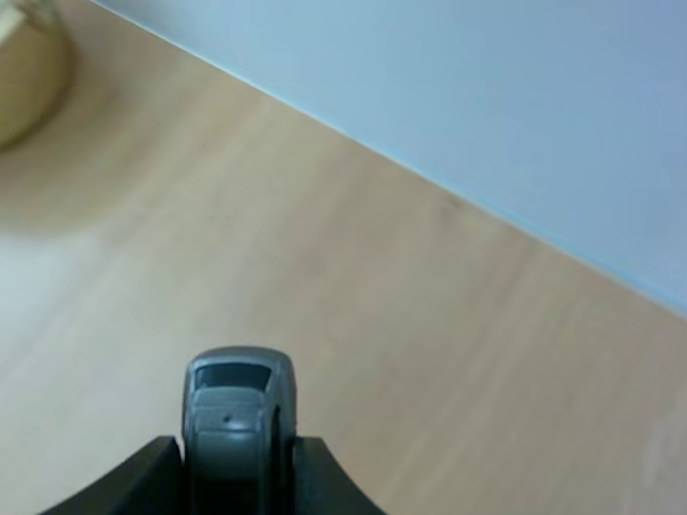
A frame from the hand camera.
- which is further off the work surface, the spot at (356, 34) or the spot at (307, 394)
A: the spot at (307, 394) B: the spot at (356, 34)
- B
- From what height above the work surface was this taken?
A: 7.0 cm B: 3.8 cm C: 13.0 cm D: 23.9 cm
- D
